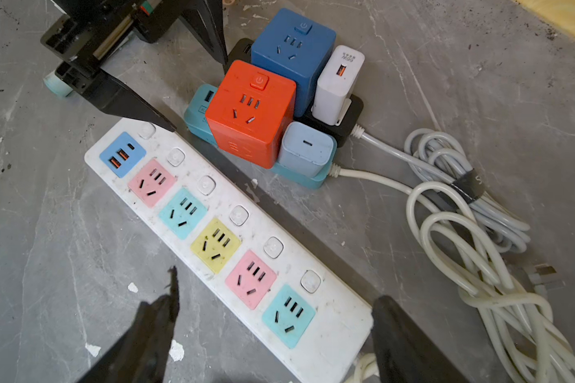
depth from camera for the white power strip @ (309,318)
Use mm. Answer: 229 millimeters or so.
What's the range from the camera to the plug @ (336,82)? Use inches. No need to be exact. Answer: 10 inches, roughly.
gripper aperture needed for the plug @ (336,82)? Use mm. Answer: Around 31 millimeters, I'd say.
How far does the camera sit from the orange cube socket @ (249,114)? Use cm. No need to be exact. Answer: Somewhere near 22 centimeters.
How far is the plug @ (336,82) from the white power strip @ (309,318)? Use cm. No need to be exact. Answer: It comes to 19 centimeters.
